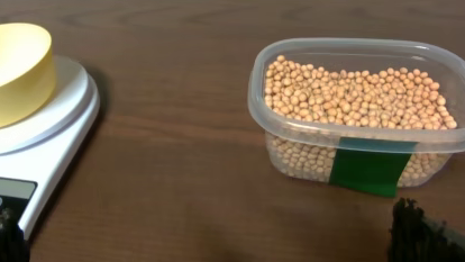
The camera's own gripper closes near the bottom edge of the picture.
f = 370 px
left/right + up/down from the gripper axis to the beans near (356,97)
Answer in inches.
4.6 right and 1.2 down

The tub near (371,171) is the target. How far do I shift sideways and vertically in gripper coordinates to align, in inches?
4.7 right and 2.7 down

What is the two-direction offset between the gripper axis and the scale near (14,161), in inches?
6.2 left and 3.4 down

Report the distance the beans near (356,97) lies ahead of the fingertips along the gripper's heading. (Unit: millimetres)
188

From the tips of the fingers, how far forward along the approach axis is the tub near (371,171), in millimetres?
147

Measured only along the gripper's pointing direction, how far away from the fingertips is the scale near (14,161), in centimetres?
18.6

